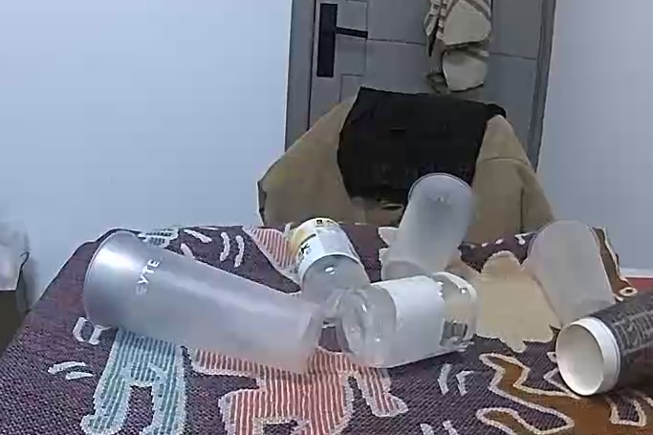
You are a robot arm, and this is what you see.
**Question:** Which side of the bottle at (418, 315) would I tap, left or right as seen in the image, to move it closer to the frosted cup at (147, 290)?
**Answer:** right

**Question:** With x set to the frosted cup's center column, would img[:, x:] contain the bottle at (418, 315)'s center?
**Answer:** yes

